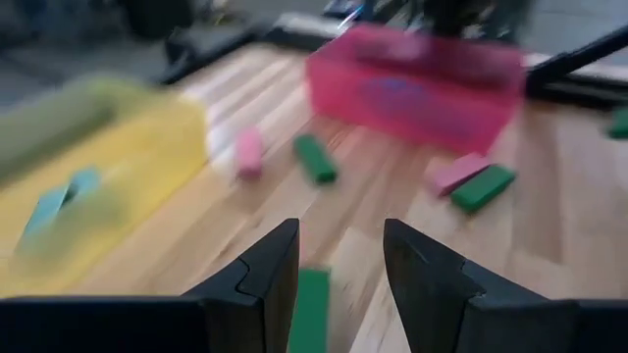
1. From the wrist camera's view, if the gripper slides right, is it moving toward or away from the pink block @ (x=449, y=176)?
Toward
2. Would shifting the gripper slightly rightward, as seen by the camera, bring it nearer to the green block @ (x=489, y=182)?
Yes
